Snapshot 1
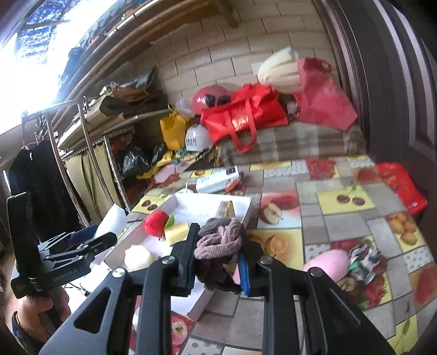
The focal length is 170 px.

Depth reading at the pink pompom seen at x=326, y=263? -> 18.5 centimetres
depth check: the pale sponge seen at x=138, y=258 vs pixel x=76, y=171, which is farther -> pixel x=76, y=171
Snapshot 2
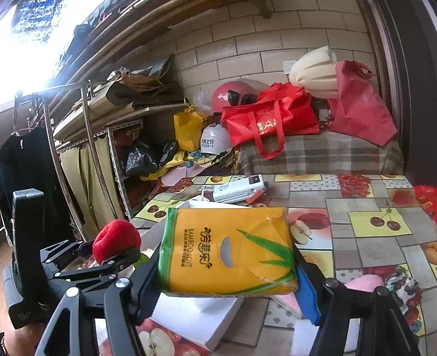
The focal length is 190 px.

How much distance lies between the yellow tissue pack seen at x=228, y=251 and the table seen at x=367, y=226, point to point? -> 39.9 centimetres
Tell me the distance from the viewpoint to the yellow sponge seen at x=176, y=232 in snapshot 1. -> 35.4 centimetres
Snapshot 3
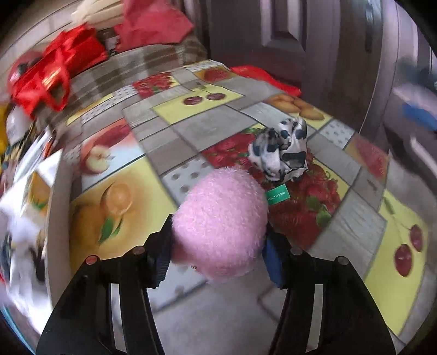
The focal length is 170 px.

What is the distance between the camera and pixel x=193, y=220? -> 9.0 centimetres
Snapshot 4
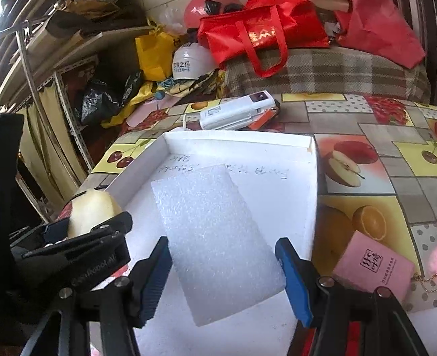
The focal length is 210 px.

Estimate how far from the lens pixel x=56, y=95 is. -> 70.3 centimetres
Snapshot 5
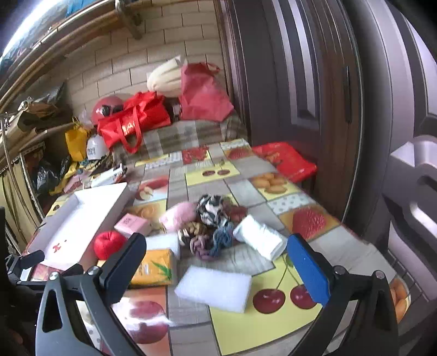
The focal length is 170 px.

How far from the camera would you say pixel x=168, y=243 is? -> 26.0 centimetres
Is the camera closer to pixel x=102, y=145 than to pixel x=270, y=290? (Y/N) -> N
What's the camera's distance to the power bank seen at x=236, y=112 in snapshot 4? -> 37.0 centimetres
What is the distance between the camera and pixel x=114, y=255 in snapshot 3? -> 11.9 centimetres
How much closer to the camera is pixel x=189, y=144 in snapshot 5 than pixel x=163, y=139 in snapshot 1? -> 20.7 centimetres
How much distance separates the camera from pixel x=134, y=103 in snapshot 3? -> 32.0 centimetres
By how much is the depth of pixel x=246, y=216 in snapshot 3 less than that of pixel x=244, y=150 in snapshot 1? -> 67.9 centimetres
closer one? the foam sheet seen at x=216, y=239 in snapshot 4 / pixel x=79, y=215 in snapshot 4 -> the foam sheet seen at x=216, y=239 in snapshot 4
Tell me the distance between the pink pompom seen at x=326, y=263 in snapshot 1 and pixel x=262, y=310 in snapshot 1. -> 11.5 centimetres
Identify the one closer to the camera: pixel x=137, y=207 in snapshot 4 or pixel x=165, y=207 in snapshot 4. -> pixel x=165, y=207 in snapshot 4
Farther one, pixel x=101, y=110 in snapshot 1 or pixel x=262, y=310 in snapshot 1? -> pixel x=101, y=110 in snapshot 1
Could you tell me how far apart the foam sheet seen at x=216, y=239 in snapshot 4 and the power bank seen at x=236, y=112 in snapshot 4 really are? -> 30.0 centimetres
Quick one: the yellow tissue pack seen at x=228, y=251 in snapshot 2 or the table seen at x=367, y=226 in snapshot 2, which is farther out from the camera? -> the table
